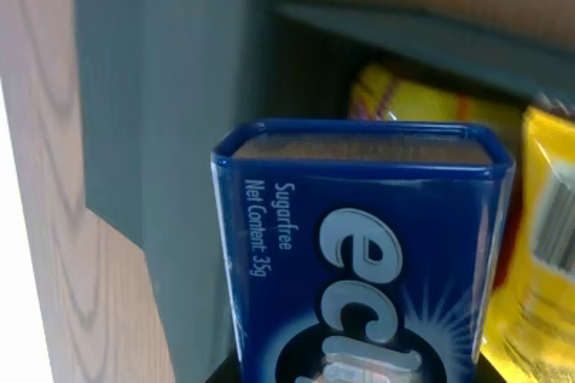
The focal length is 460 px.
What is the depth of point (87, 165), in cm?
34.7
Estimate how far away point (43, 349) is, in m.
0.535
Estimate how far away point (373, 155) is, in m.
0.061
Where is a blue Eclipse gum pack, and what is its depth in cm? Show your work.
Pixel: (362, 202)
Opposite edges: (231, 294), (487, 294)
Apparent size = 487 - 231 = 256 px
Physical size ≈ 3.6 cm
Depth = focal length · physical size / apparent size = 460 · 3.6 / 256 = 6.5 cm
